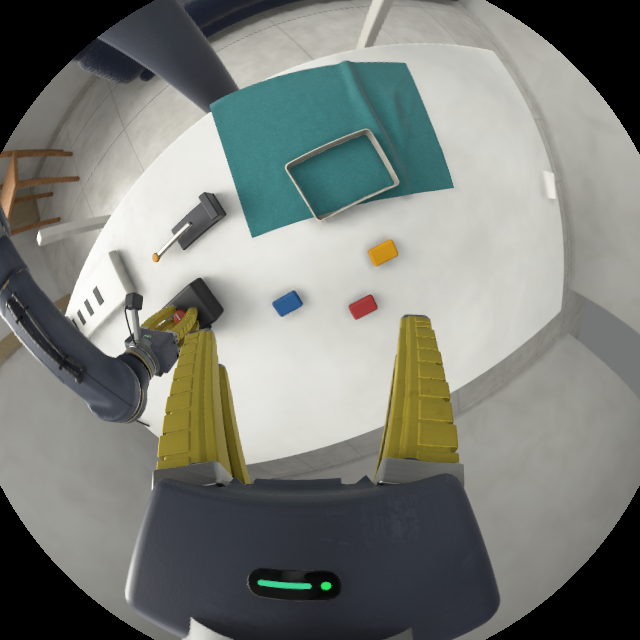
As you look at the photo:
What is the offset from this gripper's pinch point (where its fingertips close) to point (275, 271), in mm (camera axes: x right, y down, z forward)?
(-84, -121, 293)

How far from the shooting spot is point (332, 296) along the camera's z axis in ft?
1.53

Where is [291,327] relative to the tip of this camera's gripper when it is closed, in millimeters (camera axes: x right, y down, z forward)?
(-57, -2, 353)

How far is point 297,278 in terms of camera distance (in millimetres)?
447

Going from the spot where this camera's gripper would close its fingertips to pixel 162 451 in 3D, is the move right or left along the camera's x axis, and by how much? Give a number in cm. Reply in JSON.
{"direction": "left", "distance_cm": 4.5}

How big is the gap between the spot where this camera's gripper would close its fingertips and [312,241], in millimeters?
321

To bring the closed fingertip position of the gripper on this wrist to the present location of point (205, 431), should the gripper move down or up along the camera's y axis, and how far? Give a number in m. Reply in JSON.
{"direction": "down", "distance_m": 0.020}

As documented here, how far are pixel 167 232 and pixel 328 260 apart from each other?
0.37 meters

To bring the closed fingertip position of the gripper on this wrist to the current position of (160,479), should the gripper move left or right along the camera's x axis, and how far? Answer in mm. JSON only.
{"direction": "left", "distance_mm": 39}

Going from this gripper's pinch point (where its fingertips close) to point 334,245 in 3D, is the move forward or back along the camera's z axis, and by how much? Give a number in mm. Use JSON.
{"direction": "forward", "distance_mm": 273}

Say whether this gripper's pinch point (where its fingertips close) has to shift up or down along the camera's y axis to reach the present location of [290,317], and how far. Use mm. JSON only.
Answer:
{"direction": "up", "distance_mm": 25}

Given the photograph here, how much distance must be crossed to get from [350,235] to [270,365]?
1.216ft

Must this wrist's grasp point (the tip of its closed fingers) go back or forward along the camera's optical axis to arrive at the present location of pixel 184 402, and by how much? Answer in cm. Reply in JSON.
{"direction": "back", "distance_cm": 7.3}

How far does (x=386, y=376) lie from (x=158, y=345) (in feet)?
1.81

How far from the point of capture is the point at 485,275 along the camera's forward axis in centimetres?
45.2

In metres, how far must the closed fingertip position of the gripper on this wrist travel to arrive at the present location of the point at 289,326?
0.36

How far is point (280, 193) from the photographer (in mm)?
366

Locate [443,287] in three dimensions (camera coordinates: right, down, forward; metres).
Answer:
(0.300, -0.079, 0.466)

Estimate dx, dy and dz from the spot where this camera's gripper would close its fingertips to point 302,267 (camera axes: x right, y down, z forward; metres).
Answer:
(-0.027, -0.128, 0.291)

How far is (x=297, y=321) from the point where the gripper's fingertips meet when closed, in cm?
35.0
